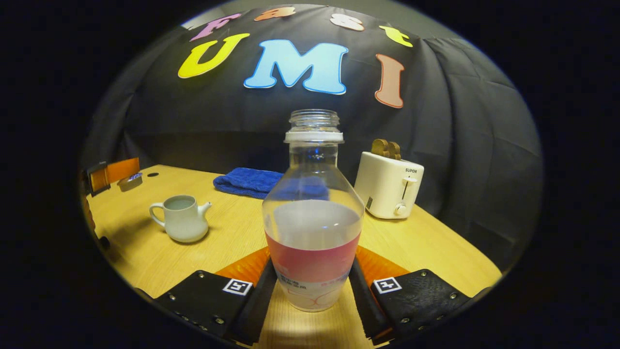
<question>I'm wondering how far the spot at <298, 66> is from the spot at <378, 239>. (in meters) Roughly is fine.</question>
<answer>0.61m</answer>
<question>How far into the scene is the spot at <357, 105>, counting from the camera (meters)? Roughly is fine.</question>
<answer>0.46m</answer>
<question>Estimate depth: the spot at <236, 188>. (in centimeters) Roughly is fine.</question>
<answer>37cm</answer>
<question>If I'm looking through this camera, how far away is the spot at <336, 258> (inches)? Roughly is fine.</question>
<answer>3in</answer>
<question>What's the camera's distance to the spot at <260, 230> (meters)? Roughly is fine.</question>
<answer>0.24m</answer>
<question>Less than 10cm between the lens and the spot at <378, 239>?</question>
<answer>no</answer>
